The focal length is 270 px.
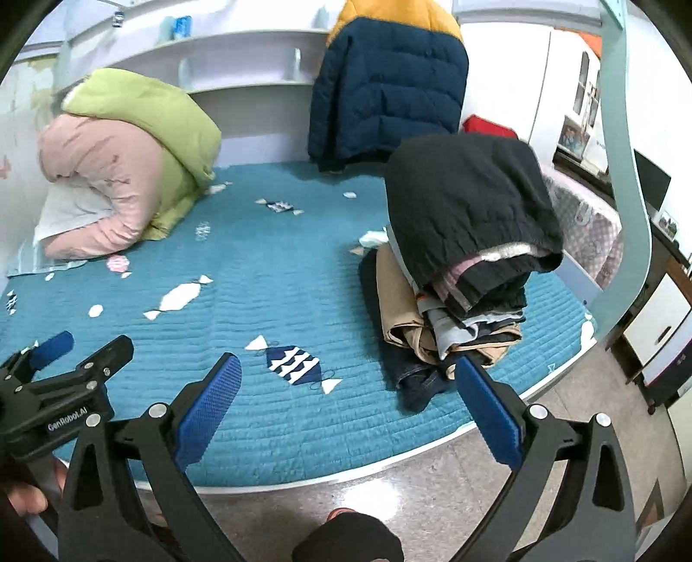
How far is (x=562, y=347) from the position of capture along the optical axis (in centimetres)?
46.0

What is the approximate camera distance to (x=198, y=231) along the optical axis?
0.670 meters

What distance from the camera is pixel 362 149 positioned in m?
0.879

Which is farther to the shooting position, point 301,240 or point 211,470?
point 301,240

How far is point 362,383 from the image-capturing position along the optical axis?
1.282ft

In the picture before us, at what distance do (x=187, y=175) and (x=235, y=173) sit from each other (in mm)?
348

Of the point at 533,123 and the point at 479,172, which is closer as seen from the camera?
the point at 479,172

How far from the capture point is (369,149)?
0.896m

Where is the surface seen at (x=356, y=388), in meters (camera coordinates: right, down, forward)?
(0.016, 0.159, 0.384)

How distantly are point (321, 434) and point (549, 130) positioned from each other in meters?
1.961

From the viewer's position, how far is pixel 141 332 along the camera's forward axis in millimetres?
405

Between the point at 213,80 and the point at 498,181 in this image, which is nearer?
the point at 498,181

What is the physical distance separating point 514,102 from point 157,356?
1917 millimetres

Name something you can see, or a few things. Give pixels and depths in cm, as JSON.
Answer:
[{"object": "navy-and-yellow puffer jacket", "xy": [389, 95], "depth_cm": 75.9}]

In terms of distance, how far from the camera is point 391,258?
491 mm

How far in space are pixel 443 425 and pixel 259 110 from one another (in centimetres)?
123.8

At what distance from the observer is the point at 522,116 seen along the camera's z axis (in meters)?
1.138

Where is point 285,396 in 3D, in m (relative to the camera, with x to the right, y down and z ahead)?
(-0.089, 0.167, 0.364)
